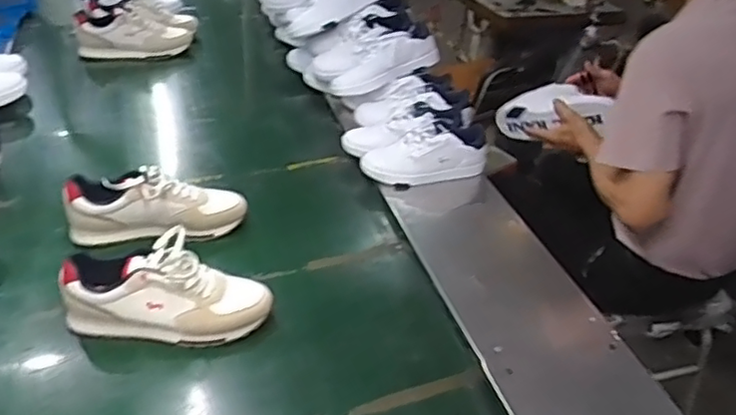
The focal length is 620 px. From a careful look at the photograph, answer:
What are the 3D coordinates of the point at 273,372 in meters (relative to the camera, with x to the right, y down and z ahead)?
(-0.148, 0.259, 0.977)

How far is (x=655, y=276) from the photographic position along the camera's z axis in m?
1.210

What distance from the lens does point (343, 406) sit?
0.964 metres

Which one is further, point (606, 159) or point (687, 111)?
point (606, 159)

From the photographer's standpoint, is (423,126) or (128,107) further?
(128,107)

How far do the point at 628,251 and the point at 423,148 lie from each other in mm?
444

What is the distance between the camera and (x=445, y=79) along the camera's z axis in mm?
1558

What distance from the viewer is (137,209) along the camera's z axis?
1064 millimetres

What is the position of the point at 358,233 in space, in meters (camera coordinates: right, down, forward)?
(-0.021, 0.059, 1.390)

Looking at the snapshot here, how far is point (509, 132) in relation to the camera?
1424mm

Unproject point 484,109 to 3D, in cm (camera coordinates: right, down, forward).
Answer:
(35.4, -29.9, 189.3)

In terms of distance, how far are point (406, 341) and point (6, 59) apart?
1196 millimetres

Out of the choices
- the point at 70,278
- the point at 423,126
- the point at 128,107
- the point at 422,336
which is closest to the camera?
the point at 70,278

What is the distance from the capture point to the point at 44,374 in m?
0.893

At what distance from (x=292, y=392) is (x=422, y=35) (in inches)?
33.76

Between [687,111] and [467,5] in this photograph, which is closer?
[687,111]

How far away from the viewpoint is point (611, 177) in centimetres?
106.4

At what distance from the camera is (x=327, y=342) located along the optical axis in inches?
40.11

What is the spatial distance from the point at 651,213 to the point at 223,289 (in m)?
0.717

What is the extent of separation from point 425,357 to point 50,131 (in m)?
1.091

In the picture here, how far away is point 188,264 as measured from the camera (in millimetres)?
926

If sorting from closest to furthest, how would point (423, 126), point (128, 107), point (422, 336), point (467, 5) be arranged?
point (422, 336), point (423, 126), point (128, 107), point (467, 5)

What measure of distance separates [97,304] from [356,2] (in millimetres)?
983
